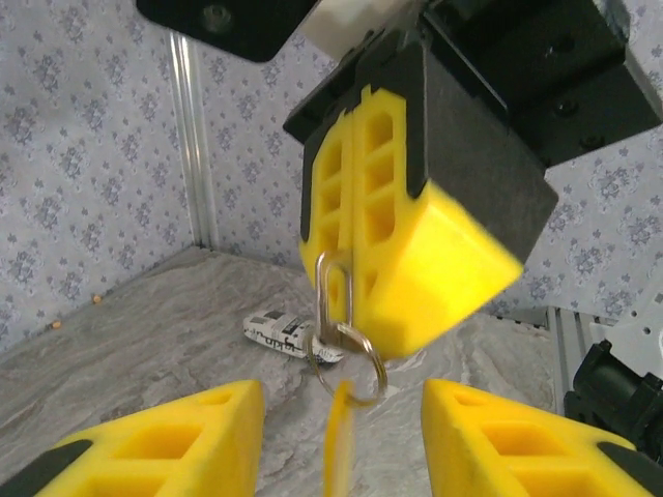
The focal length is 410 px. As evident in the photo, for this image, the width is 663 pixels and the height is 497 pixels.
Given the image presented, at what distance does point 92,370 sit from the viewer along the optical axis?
546mm

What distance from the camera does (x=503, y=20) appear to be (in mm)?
104

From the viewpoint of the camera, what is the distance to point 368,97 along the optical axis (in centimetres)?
10.5

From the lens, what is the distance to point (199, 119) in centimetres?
83.3

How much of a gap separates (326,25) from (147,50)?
73.9 centimetres

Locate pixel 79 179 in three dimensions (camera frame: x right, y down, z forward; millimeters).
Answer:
(-419, -113, 656)

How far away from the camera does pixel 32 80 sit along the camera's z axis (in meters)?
0.565

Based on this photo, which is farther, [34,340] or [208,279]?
[208,279]

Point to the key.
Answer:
[338, 447]

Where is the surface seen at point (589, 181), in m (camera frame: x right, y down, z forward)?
(0.385, -0.103, 0.612)

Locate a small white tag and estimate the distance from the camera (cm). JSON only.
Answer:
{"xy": [277, 329], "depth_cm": 57.2}

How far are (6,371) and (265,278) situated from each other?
15.88 inches

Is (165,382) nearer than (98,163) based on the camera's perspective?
Yes

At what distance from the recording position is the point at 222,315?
0.665 meters

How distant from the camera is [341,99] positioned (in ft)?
0.412

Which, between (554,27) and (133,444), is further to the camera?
(554,27)

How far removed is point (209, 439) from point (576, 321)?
740mm

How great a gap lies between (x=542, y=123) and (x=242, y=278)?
0.704 metres

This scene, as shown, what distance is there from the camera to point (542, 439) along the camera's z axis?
68 mm
